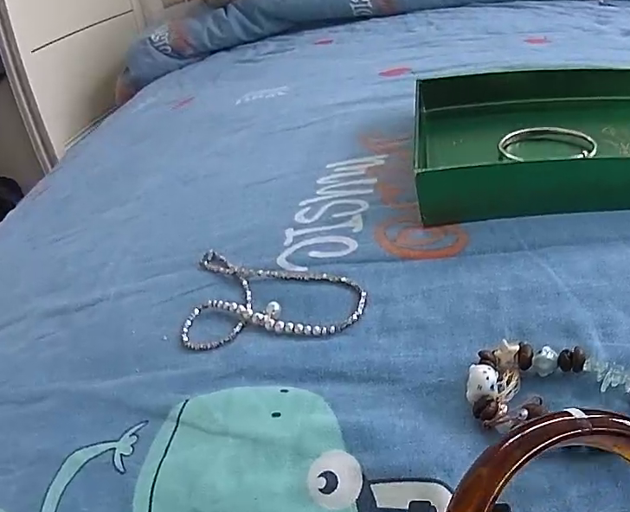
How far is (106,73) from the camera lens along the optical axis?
5.323 ft

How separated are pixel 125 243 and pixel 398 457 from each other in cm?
31.5

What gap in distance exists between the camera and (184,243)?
37.7 centimetres

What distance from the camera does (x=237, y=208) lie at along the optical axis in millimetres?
399

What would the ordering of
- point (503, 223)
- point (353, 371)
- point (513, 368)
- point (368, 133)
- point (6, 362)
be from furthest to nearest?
point (368, 133)
point (6, 362)
point (503, 223)
point (353, 371)
point (513, 368)

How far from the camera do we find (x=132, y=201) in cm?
50.5

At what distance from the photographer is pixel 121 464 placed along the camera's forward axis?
0.224 m

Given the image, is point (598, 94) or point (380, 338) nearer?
point (380, 338)

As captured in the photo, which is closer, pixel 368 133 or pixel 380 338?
pixel 380 338

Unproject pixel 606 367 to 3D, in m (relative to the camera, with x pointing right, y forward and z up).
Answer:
(0.114, 0.184, -0.041)

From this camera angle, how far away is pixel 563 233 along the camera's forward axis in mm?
263

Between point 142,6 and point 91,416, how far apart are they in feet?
6.441

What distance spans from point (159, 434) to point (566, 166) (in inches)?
9.75

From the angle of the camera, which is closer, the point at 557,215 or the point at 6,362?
the point at 557,215

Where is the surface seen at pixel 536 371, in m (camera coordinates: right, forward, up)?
(0.087, 0.193, -0.044)

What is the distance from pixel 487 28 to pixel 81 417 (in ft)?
2.762

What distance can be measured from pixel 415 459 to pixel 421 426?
0.049 feet

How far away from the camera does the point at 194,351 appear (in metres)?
0.271

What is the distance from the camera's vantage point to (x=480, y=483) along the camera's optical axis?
0.338ft

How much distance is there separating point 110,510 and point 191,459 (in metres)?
0.047

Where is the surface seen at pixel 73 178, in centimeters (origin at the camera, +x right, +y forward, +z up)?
(-35.3, 71.7, 12.6)

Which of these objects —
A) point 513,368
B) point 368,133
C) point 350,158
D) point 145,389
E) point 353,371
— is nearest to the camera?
point 513,368

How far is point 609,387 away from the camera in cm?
17.7
